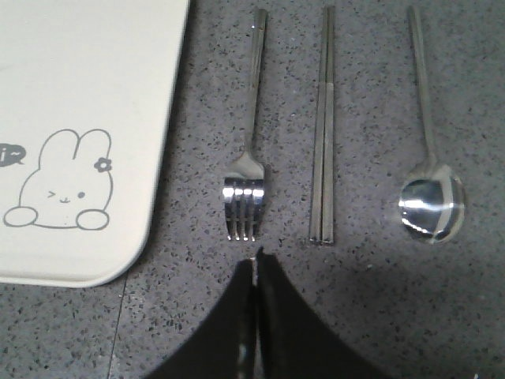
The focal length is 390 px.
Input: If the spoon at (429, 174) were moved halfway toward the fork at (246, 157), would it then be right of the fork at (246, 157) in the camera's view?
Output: yes
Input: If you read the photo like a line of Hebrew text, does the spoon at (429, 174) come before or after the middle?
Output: before
